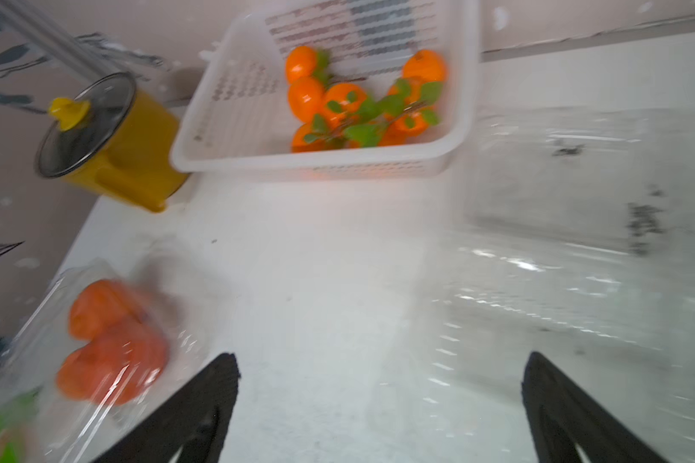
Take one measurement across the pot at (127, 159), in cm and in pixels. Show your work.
True size ≈ 15.0 cm
Edges: (102, 194), (137, 85)
Size in the image = √((137 - 102)² + (194 - 85)²) = 114 px
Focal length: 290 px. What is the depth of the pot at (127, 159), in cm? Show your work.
Depth = focal length · true size / size in the image = 290 · 15.0 / 114 = 38.2 cm
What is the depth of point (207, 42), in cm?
49.6
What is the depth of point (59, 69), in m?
0.537
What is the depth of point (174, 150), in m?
0.343
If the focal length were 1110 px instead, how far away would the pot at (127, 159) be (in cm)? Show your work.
Depth = focal length · true size / size in the image = 1110 · 15.0 / 114 = 146.1 cm
